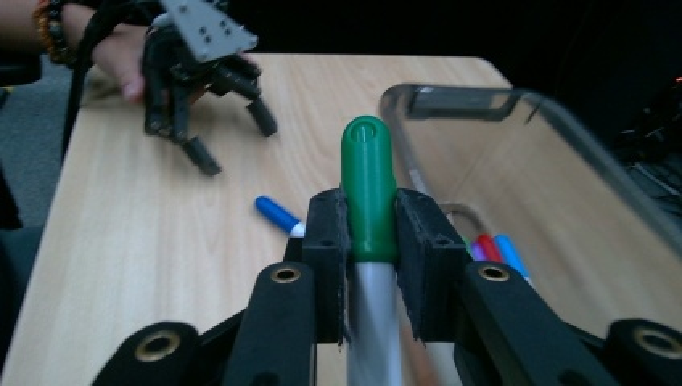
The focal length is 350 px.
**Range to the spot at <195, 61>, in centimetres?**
29.4 cm

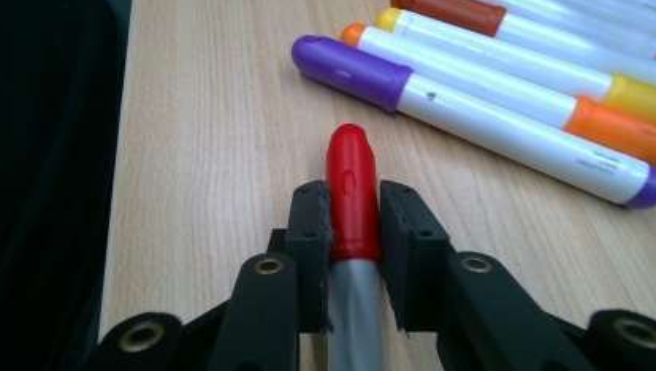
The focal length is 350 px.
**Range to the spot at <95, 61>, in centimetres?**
17.0 cm

